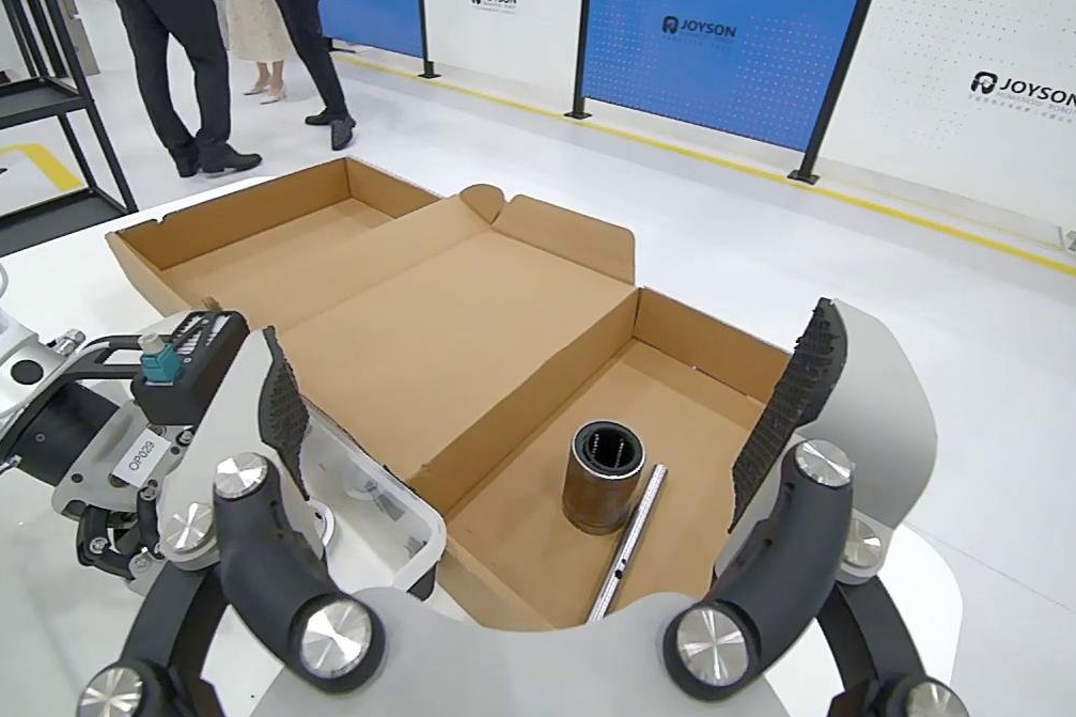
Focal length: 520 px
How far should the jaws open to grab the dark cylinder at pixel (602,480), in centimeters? 5.0 cm
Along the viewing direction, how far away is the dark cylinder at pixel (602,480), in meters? 0.339 m
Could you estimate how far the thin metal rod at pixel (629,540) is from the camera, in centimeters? 36.3 cm
